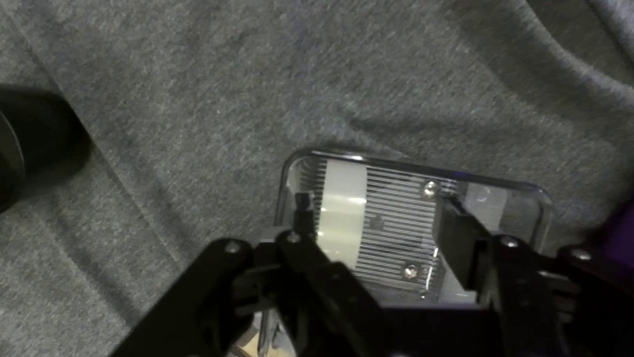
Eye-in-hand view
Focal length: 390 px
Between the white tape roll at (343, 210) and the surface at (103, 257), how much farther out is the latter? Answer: About 40 millimetres further away.
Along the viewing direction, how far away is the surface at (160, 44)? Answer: Estimated at 208 millimetres.
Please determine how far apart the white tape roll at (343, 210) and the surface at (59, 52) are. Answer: Close to 176 millimetres.
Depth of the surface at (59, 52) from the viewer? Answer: The surface at (59, 52) sits about 210 millimetres away.
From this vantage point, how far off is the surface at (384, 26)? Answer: The surface at (384, 26) sits about 201 millimetres away.
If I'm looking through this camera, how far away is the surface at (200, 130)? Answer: Maybe 219 millimetres.
